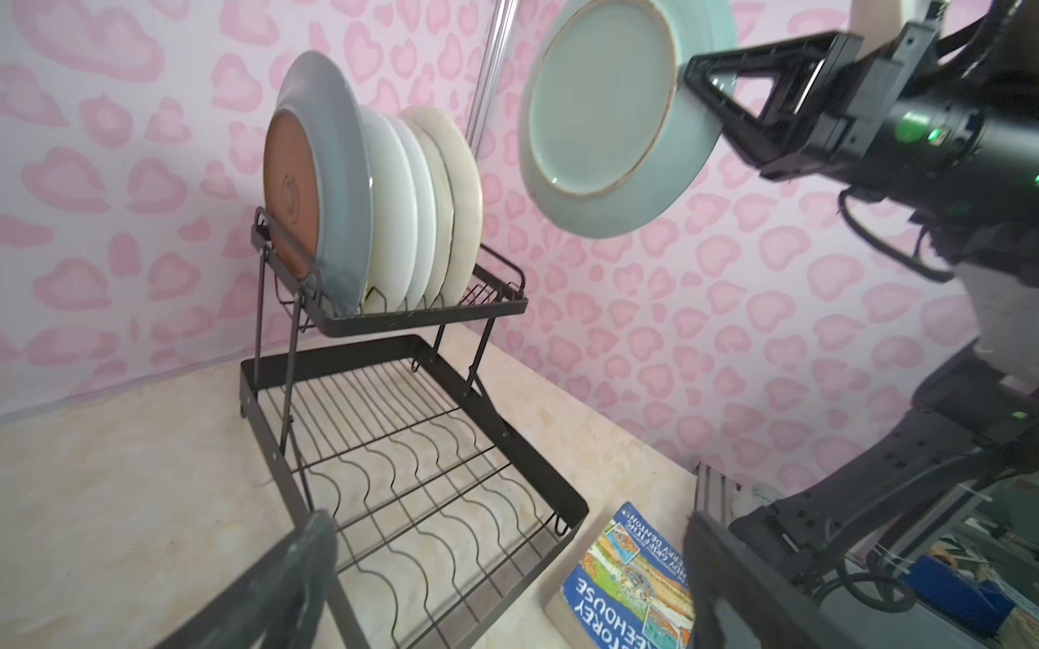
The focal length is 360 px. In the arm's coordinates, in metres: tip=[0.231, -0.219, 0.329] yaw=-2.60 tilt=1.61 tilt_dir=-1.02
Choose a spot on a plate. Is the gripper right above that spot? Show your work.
Plate: pixel (607, 163)
Spot straight below the gripper: below the picture
Gap right in the picture ≈ 0.061 m
Gap up in the picture ≈ 0.255 m
Picture right, in the arm's axes = (cos(yaw), sin(yaw)) = (cos(-2.60), sin(-2.60)) = (-0.857, -0.516)
Picture up, in the arm's axes = (-sin(yaw), cos(yaw)) = (0.516, -0.857)
Move = gap right · picture right + gap up · picture up = 0.061 · (-0.857, -0.516) + 0.255 · (0.516, -0.857) = (0.079, -0.250) m
New position = tip + move = (0.231, -0.219) + (0.079, -0.250) = (0.310, -0.469) m
Distance to move = √(0.079² + (-0.250)²) = 0.262 m
Lined up (within 0.02 m)? 0.262 ≥ 0.02, so no
